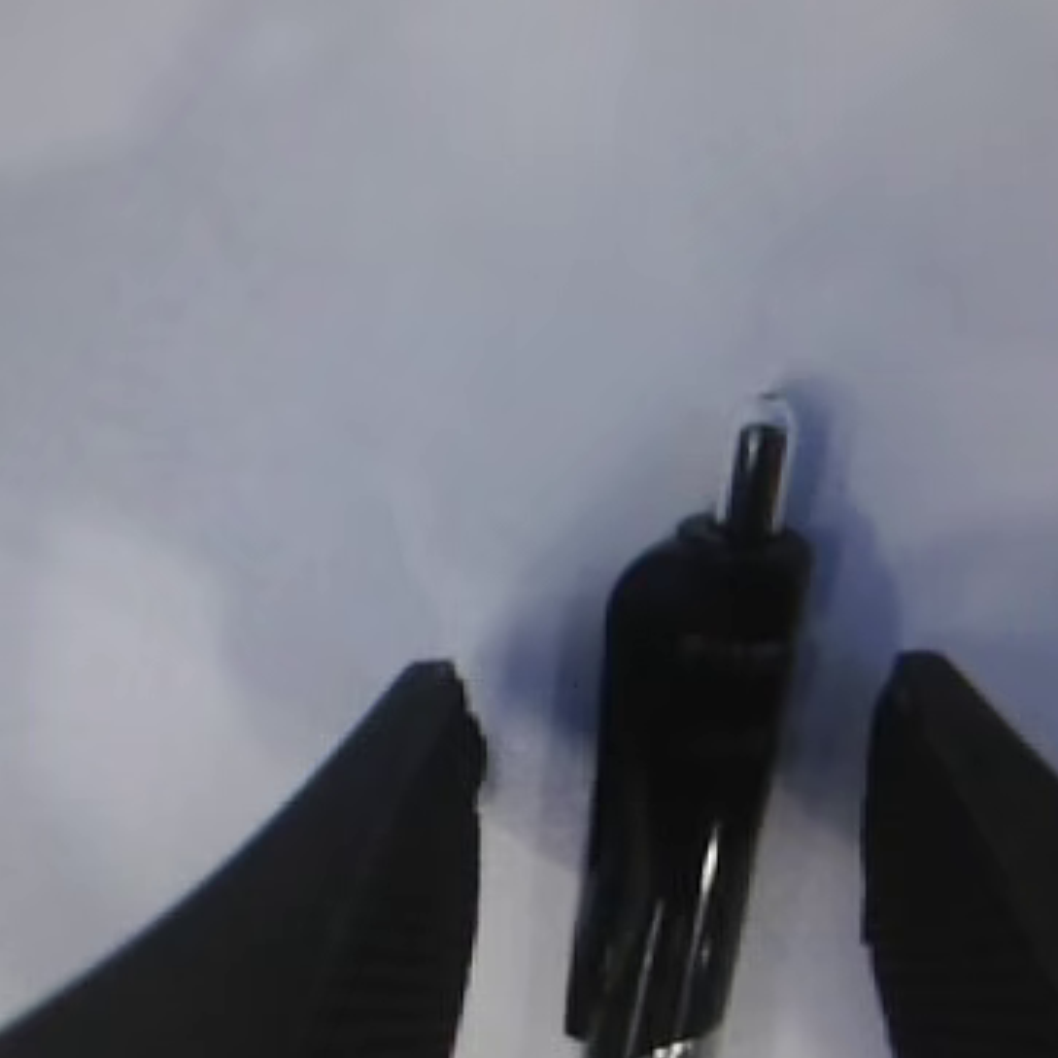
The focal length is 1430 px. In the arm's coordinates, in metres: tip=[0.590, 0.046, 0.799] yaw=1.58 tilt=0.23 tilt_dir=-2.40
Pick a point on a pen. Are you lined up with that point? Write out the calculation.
Pen: at (698, 846)
Spot straight below the gripper: (662, 698)
Gap right in the picture ≈ 0.004 m
Gap up in the picture ≈ -0.009 m
Picture right, in the arm's axes = (cos(yaw), sin(yaw)) = (cos(1.58), sin(1.58)) = (-0.009, 1.000)
Picture up, in the arm's axes = (-sin(yaw), cos(yaw)) = (-1.000, -0.009)
Move = gap right * picture right + gap up * picture up = 0.004 * (-0.009, 1.000) + (-0.009) * (-1.000, -0.009) = (0.009, 0.004) m
Target = tip + move = (0.590, 0.046) + (0.009, 0.004) = (0.599, 0.050) m
Length of the move = sqrt(0.009^2 + 0.004^2) = 0.010 m
Lined up (within 0.02 m)? 0.010 < 0.02, so yes
